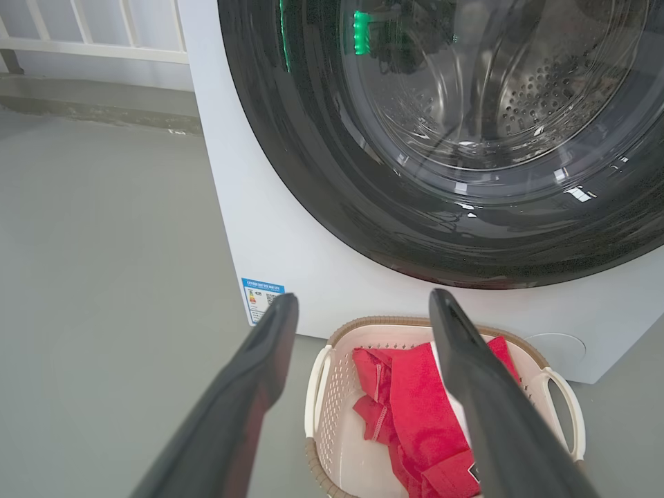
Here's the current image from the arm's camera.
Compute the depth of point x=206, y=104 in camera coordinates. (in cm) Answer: About 34.7 centimetres.
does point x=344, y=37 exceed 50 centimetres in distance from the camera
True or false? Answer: false
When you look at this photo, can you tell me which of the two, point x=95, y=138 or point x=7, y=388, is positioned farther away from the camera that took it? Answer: Farther: point x=95, y=138
